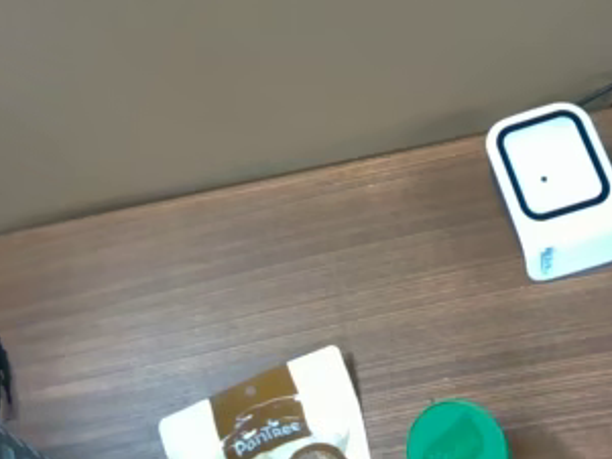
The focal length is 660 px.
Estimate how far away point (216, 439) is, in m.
0.51
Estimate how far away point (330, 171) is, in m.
0.69
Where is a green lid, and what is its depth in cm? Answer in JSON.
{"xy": [458, 455], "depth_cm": 42.3}
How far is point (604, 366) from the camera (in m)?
0.51
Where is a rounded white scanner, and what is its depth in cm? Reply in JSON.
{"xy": [558, 183], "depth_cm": 53.1}
